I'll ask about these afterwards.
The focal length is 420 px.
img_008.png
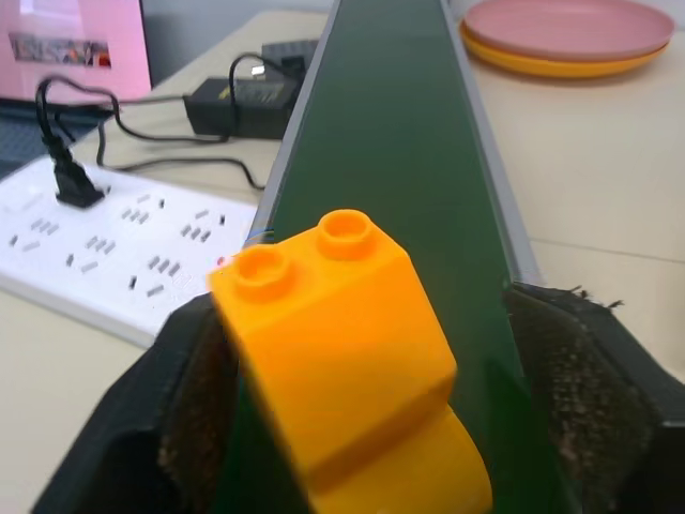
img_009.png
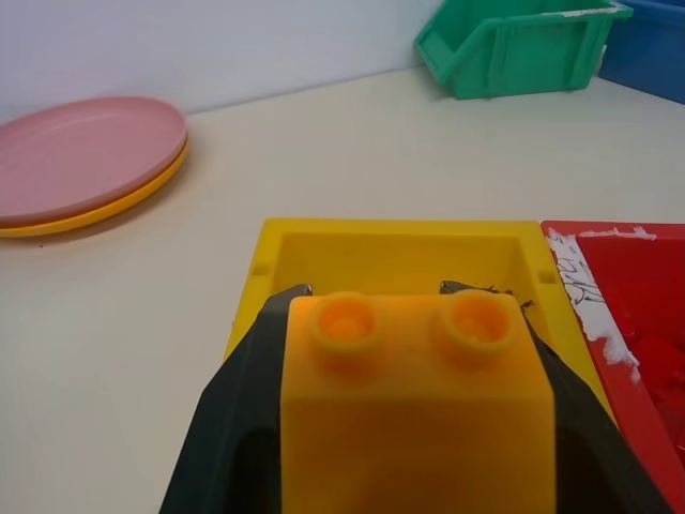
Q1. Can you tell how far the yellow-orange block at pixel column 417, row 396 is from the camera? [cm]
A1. About 5.7 cm.

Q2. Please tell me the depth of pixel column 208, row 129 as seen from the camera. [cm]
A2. About 47.6 cm.

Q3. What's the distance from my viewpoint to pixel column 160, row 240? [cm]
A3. About 33.8 cm.

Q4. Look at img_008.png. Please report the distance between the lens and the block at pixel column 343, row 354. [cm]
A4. About 7.5 cm.

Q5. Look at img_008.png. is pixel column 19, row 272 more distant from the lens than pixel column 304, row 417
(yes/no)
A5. Yes.

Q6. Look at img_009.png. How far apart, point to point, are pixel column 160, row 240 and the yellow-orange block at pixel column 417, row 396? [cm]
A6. About 32.3 cm.

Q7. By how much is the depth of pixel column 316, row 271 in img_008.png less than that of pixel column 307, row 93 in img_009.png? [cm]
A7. 45.9 cm.

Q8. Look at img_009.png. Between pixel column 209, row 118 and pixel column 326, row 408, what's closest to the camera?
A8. Pixel column 326, row 408.

